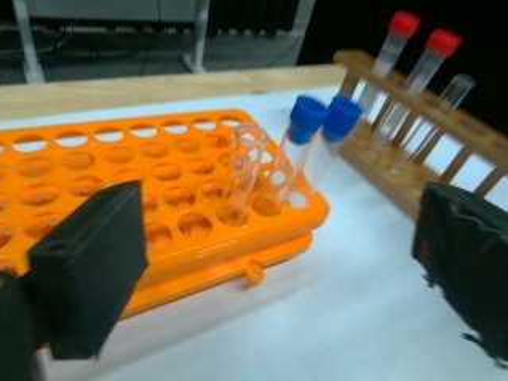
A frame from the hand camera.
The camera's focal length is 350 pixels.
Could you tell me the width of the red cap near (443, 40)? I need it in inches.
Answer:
0.8
